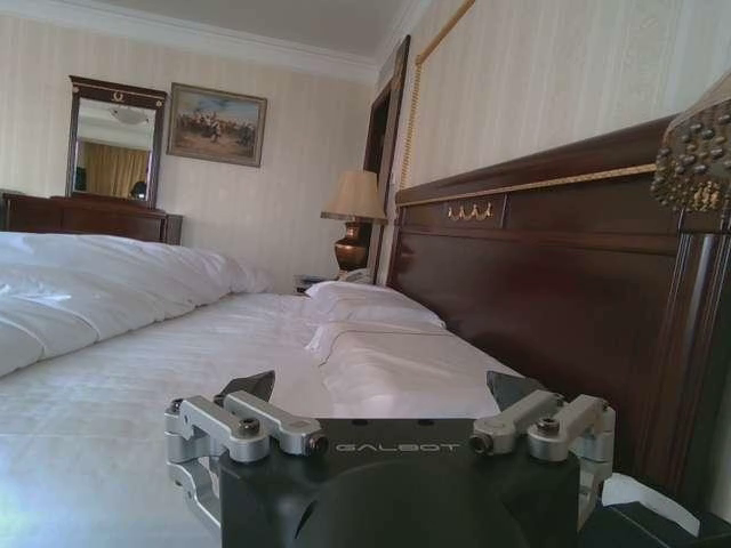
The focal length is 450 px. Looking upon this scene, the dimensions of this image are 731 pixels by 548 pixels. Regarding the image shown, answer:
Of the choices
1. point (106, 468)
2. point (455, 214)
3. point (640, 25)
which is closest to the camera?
point (106, 468)

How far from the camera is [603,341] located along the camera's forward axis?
842 millimetres

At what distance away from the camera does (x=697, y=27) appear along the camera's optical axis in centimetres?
76.0

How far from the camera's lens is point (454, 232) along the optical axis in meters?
1.612

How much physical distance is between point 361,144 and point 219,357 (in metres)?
3.265

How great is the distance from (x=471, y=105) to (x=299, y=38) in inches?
101.95

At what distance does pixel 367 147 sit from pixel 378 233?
1.253 metres

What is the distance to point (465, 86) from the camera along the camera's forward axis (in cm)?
179.9

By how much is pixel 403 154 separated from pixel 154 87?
240.4 cm

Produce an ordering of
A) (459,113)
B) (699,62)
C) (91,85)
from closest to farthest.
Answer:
(699,62), (459,113), (91,85)

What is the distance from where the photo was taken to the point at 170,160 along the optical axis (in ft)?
12.508

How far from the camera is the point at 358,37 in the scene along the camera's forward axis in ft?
11.670

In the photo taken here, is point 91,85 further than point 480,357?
Yes

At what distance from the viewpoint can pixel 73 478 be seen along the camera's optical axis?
57.5 cm

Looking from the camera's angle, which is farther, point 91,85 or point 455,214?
point 91,85

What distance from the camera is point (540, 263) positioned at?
1.071 metres

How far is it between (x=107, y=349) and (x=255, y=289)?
976 mm

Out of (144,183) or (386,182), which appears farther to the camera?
(144,183)

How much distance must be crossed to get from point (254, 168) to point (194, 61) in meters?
1.002

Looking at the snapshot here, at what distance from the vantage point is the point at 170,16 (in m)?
3.618

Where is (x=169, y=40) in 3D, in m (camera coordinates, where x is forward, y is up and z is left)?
(3.700, 1.975, 1.587)

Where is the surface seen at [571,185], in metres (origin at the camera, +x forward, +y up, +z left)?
(0.981, 0.202, -0.466)

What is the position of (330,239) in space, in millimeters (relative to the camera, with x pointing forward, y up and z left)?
(4113, 347, 269)
